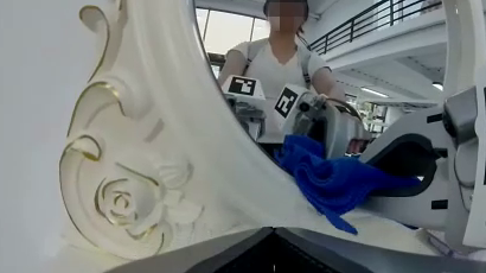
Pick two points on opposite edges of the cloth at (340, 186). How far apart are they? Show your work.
True span ≈ 5.6 cm
Edge pixels: (328, 220), (351, 156)
Span in the image = √((351 − 328)² + (220 − 156)²) = 68 px
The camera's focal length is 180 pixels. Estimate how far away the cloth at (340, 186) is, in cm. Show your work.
Depth = focal length × true span / span in the image = 180 × 5.6 / 68 = 14.8 cm
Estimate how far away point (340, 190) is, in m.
0.136
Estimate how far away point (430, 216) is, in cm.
9.4
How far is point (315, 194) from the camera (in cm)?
14.4
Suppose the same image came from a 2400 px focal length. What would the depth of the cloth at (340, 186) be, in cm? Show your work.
Depth = focal length × true span / span in the image = 2400 × 5.6 / 68 = 197.6 cm
